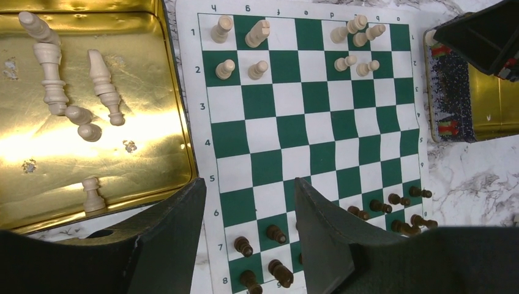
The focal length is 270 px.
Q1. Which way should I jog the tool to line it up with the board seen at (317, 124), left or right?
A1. Right

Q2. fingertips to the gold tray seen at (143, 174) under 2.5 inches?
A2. No

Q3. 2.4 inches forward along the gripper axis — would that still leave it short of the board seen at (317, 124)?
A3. Yes

